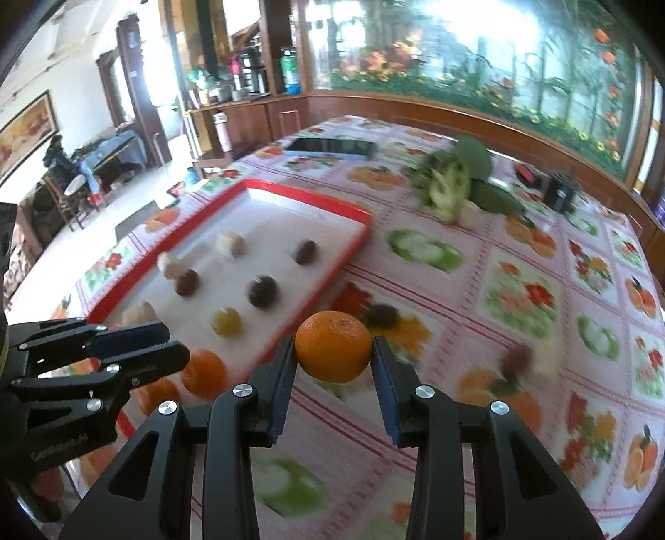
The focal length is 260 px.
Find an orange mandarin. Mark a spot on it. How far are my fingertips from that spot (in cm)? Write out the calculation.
Where the fingertips would meet: pixel (332, 347), depth ≈ 12.9 cm
Orange mandarin: pixel (334, 347), depth ≈ 10.2 cm
Forward = object depth − fingertip depth = 10.2 − 12.9 = -2.7 cm
Right of the fingertips ≈ 0.1 cm
Down from the fingertips ≈ -0.8 cm
Total distance = √(forward² + right² + down²) = √((-2.7)² + 0.1² + (-0.8)²) = 2.8 cm
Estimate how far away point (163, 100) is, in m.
2.707
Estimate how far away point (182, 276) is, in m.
0.223
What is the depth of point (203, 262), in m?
0.260
